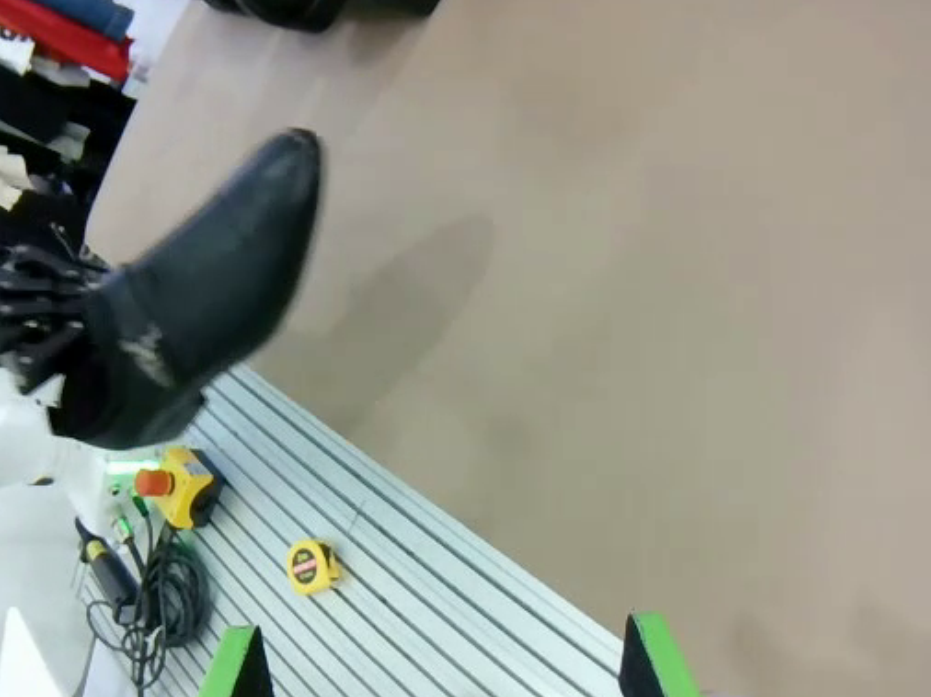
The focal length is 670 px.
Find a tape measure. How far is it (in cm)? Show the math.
Position in the image: (315, 569)
Opposite edges: (313, 539), (313, 593)
Apparent size = 593 - 539 = 54 px
Real size ≈ 5.8 cm
Distance = focal length · real size / apparent size = 670 · 5.8 / 54 = 72.0 cm
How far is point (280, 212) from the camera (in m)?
0.36
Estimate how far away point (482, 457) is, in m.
0.46
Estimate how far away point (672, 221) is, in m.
0.39
